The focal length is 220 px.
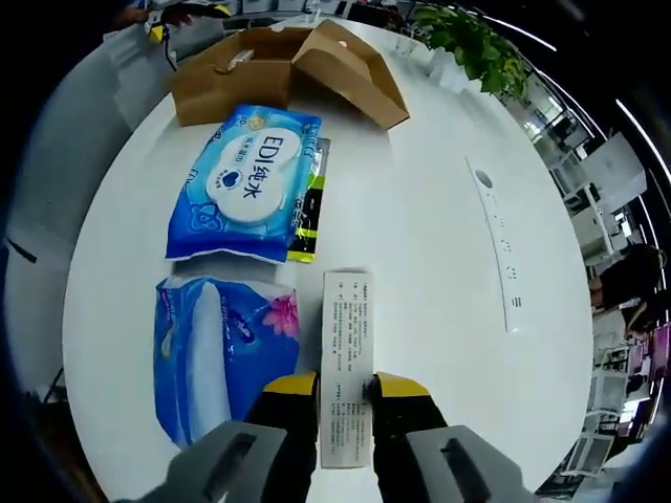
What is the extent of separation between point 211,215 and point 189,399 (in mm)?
130

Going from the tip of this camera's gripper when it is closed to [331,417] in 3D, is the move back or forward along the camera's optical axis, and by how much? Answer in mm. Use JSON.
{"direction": "back", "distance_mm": 36}

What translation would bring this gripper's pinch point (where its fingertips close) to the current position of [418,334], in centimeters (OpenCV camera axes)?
(5.7, 0.5, 6.5)

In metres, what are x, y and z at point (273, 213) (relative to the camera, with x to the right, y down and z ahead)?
(-0.054, -0.043, 0.157)

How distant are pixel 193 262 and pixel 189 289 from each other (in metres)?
0.075

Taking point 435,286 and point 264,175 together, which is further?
point 435,286

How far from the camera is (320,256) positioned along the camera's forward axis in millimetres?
191

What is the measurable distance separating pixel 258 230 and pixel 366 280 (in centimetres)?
8.6

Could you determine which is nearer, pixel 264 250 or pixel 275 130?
pixel 264 250

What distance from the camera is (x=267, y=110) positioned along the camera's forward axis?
7.03 inches

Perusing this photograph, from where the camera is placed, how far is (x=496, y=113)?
21.81 inches

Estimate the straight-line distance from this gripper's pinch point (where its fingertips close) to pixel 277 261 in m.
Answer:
0.085

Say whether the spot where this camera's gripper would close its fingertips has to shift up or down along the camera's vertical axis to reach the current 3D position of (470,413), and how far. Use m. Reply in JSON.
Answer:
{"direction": "down", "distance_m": 0.105}

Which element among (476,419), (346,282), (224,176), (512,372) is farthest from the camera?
(512,372)

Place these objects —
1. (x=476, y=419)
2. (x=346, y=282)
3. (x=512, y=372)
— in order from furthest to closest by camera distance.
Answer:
(x=512, y=372) > (x=476, y=419) > (x=346, y=282)

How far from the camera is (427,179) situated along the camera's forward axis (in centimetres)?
26.0

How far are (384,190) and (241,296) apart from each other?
18.8 cm

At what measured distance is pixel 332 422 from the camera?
0.090 metres

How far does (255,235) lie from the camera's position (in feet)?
0.481

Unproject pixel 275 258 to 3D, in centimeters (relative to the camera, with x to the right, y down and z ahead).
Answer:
(-4.8, -0.8, 14.5)

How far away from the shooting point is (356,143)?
249 mm

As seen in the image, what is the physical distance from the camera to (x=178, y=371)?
0.084 metres

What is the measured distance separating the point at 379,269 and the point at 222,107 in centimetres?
27.5

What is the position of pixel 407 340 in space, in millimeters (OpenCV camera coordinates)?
(56, 64, 188)

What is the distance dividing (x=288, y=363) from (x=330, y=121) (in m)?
0.291

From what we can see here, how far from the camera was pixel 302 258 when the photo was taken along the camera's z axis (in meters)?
0.185
